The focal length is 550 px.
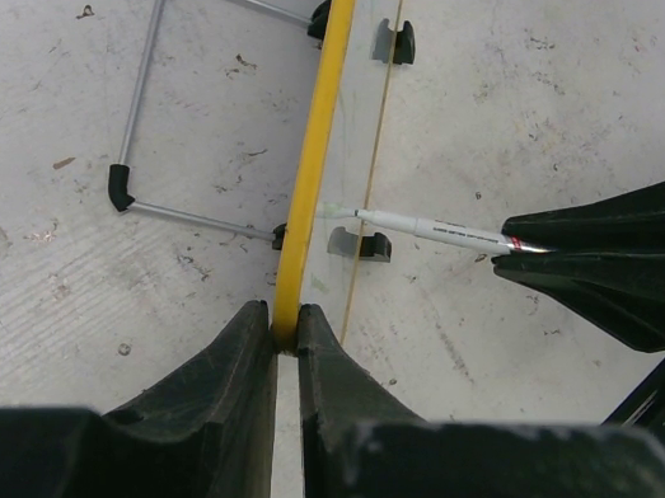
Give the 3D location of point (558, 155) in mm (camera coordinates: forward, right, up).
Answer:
(434, 174, 72)

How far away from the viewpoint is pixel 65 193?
11.78 inches

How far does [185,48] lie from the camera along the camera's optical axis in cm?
33.5

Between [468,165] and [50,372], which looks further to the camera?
[468,165]

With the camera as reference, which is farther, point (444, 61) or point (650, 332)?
point (444, 61)

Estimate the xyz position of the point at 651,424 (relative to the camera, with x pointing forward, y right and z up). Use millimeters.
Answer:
(430, 244, -135)

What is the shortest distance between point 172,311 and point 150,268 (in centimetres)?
2.8

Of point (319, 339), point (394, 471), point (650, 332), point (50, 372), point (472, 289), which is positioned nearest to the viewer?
point (394, 471)

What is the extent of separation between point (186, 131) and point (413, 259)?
6.67 inches

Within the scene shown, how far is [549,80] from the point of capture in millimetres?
440

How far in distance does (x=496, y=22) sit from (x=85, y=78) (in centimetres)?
30.2

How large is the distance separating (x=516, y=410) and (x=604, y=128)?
23.8 centimetres

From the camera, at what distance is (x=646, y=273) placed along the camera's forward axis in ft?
0.724

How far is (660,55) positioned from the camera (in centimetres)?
49.0

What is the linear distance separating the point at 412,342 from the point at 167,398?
29.9 centimetres

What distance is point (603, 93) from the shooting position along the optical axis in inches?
18.09

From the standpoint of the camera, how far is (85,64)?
0.312 meters

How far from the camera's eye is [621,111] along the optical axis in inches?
18.27

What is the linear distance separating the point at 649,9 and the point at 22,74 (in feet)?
1.650

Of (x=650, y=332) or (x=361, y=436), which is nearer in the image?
(x=361, y=436)

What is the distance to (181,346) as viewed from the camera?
1.023 ft

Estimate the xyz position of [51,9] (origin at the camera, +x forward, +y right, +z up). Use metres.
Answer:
(0.309, -0.163, 0.139)

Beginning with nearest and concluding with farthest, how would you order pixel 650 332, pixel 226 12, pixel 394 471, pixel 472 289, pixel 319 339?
pixel 394 471 < pixel 319 339 < pixel 650 332 < pixel 226 12 < pixel 472 289
